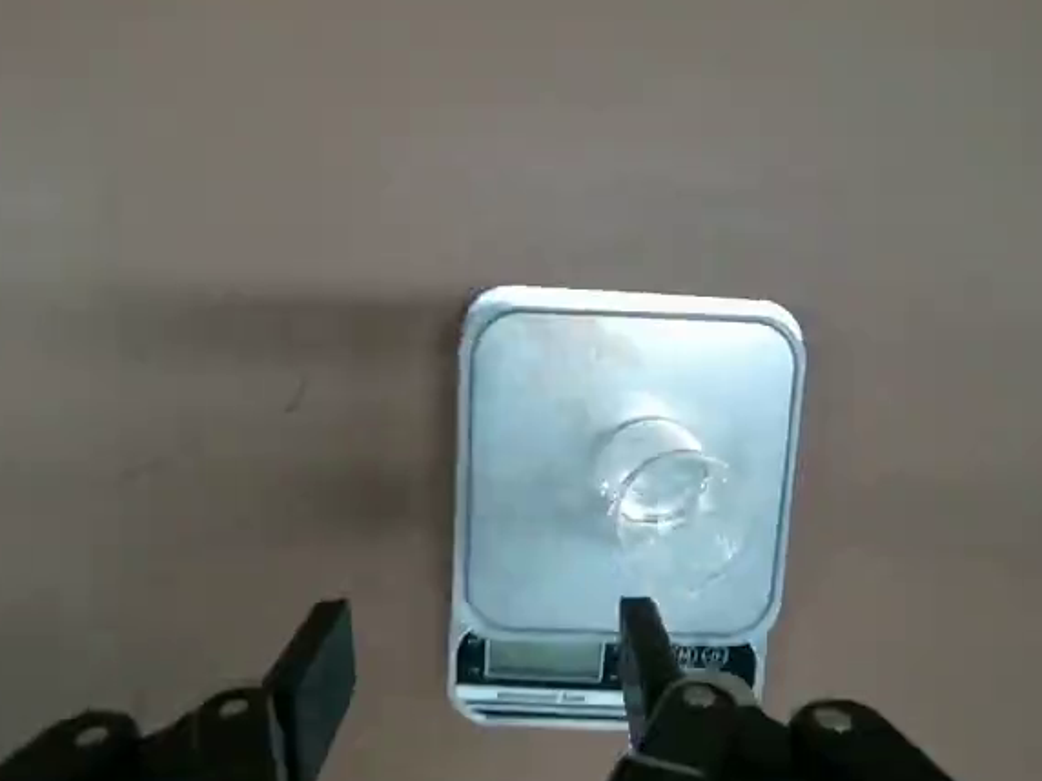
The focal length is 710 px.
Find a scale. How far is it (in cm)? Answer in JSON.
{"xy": [629, 419], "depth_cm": 29.3}
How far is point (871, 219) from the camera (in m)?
0.318
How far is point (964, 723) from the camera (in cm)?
35.5
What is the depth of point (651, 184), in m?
0.313
